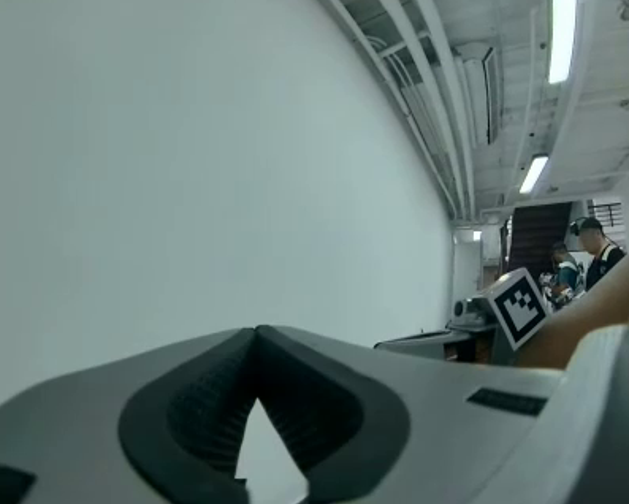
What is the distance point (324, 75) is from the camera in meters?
1.16

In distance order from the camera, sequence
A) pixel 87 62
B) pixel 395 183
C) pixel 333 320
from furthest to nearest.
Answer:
pixel 395 183
pixel 333 320
pixel 87 62

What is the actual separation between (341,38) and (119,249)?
1.96m

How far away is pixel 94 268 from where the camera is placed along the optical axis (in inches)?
15.48

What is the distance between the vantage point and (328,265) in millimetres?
1224

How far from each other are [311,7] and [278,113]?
1.03 m

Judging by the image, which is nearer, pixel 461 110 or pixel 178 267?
pixel 178 267

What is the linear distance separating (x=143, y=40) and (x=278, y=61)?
630mm

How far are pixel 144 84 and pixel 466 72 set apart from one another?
2801 millimetres

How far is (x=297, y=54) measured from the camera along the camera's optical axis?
0.95m

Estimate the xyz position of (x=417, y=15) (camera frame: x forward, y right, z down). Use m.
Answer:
(1.522, 1.095, -2.068)

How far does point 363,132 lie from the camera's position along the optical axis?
1.57m

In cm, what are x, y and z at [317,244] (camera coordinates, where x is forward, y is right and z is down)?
(113.6, 1.6, -3.2)

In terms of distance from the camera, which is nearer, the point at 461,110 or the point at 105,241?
the point at 105,241

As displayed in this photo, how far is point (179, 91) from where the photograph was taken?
20.08 inches

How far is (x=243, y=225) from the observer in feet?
2.50

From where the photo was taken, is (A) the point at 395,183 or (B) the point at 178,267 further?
(A) the point at 395,183

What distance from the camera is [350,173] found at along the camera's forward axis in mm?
1399

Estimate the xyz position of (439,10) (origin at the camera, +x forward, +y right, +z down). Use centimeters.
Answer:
(144.2, 129.7, -206.3)

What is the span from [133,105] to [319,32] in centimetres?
135.3

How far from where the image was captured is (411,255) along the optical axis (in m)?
2.61

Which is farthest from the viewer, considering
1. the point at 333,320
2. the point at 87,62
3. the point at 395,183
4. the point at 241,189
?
the point at 395,183

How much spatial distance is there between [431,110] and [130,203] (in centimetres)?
309.0
